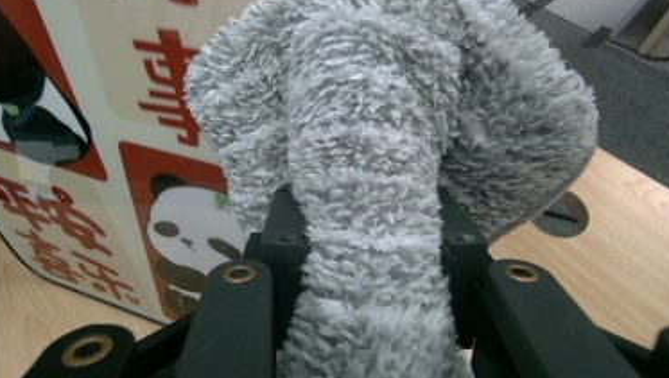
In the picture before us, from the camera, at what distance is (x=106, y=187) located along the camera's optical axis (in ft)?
0.672

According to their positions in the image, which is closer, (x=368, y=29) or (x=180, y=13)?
(x=368, y=29)

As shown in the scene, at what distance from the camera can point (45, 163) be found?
0.691 feet

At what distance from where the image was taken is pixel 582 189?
0.343 metres

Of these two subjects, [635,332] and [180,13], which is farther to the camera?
[635,332]

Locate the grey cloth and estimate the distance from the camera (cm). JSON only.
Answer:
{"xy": [386, 138], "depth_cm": 8.0}

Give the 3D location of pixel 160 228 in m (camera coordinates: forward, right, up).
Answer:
(0.214, -0.097, -0.022)

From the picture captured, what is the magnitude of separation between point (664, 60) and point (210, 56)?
1.653 metres

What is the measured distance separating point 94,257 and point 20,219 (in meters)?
0.059

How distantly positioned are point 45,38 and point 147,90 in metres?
0.048

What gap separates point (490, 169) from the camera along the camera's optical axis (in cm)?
9.5

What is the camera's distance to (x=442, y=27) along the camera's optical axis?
8.1cm

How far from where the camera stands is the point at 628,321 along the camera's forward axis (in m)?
0.282

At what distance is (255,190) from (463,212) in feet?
0.177

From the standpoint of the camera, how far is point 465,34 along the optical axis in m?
0.082

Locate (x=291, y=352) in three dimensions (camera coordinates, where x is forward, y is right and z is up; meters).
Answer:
(0.073, -0.008, -0.031)

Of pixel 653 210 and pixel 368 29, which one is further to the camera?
pixel 653 210

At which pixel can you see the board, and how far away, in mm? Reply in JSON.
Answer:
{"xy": [81, 138], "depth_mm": 187}

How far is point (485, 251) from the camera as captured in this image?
0.251ft
